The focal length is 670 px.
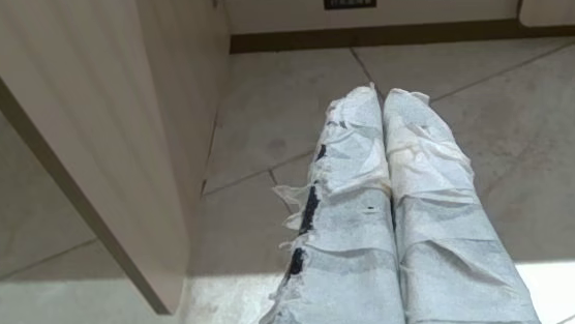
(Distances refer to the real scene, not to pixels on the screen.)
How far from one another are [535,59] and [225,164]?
456 millimetres

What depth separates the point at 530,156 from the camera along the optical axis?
83.7 cm

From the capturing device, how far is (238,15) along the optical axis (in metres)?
0.923

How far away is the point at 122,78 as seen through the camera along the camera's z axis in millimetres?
579

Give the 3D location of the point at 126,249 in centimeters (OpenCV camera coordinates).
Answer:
(-14.0, 7.7, 59.1)

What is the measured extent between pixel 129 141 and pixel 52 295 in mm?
312

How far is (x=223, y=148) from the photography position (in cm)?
90.4

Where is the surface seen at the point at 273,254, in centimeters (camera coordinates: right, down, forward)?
(-1.7, 11.1, 80.8)

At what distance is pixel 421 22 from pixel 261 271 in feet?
1.350

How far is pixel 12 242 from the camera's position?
0.859m

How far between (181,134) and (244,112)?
208 mm

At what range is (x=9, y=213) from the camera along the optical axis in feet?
2.897

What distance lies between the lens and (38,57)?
0.440 m

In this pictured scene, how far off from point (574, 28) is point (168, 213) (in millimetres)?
643

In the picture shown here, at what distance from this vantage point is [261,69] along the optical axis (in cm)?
97.3

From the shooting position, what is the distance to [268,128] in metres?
0.914

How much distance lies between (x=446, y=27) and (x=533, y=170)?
9.63 inches

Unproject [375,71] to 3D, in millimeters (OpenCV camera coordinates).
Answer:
(126, -128, 946)
